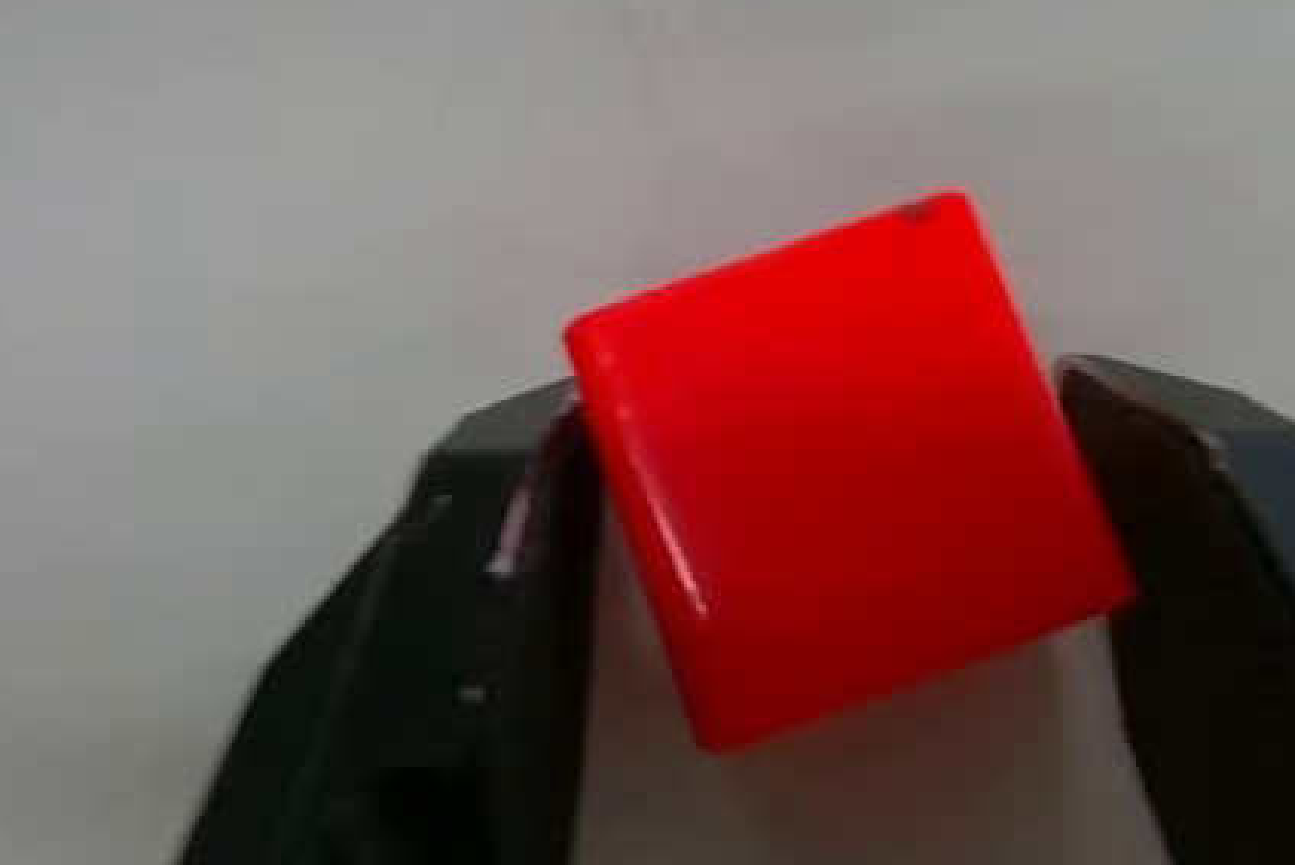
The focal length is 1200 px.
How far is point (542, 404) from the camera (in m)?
0.088
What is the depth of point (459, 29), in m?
0.112
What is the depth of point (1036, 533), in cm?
7.6
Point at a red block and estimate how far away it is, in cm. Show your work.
Location: (853, 487)
Opposite edges: (770, 252), (919, 675)
Size in the image = √((919 - 770)² + (675 - 252)²) = 448 px
Actual size ≈ 2.9 cm
Distance from the camera = focal length · actual size / size in the image = 1200 · 2.9 / 448 = 7.8 cm
